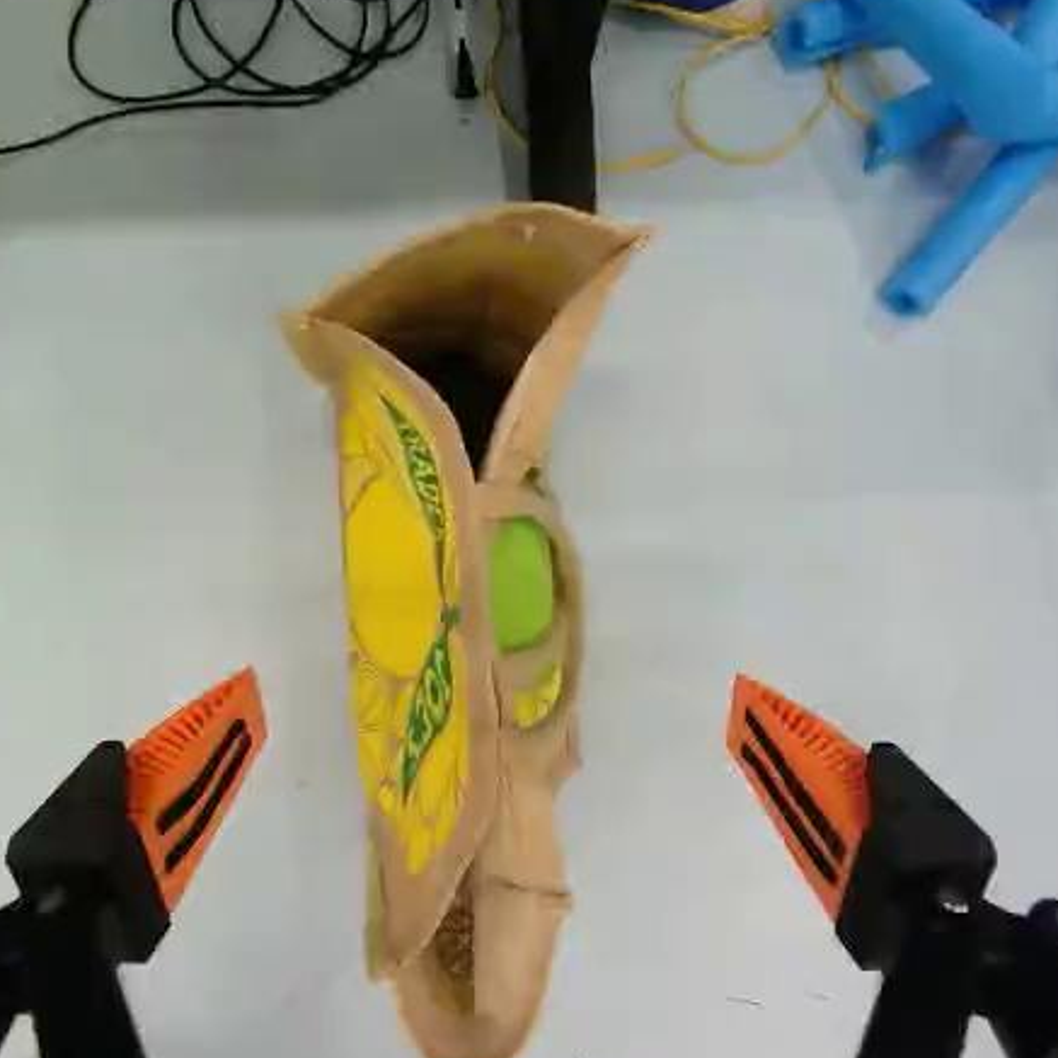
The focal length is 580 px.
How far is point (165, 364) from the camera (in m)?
0.597
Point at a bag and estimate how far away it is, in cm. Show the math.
Position in the image: (478, 894)
Edge pixels: (386, 977), (471, 221)
Span in pixels = √((471 − 386)² + (977 − 221)²) = 761 px
True span ≈ 40.5 cm
Distance from the camera = focal length × true span ÷ span in pixels = 580 × 40.5 ÷ 761 = 30.9 cm
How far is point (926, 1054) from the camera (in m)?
0.080
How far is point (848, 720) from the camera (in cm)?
63.9
